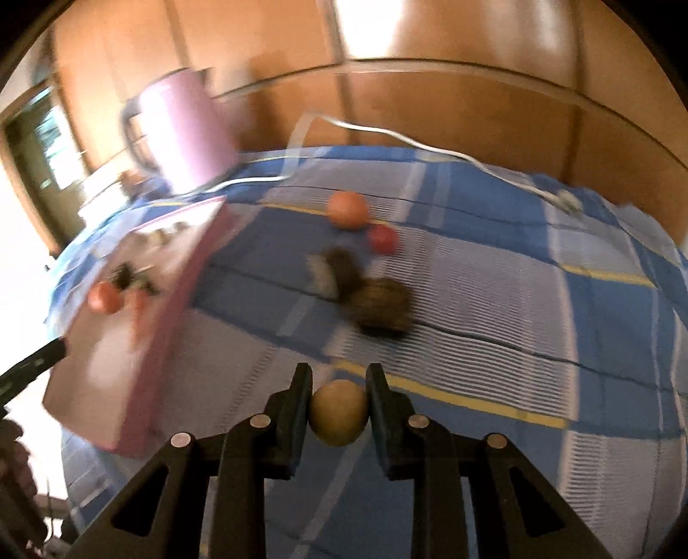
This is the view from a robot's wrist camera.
Query: The round tan fruit located at column 339, row 413 or the red fruit located at column 382, row 239, farther from camera? Reply in plain English.
Result: Ranking the round tan fruit located at column 339, row 413 and the red fruit located at column 382, row 239 by depth, the farther comes out as the red fruit.
Query: Give the depth of the tray located at column 172, row 327 relative to the camera. Reply in plain English.
Result: As far as I can tell, the tray located at column 172, row 327 is 18.7 cm from the camera.
Query: distance camera pixel column 397, row 116
Reply in plain English.
Result: The depth of pixel column 397, row 116 is 35.6 cm.
Query: Next, the distance between the red fruit located at column 382, row 239 and the dark brown fruit located at column 381, row 308. Reply in plain English.
Result: The distance from the red fruit located at column 382, row 239 to the dark brown fruit located at column 381, row 308 is 7.9 cm.
Query: What depth would a depth sensor at the camera report for the dark brown fruit located at column 381, row 308? Reply in plain English.
Result: The dark brown fruit located at column 381, row 308 is at a depth of 16.4 cm.
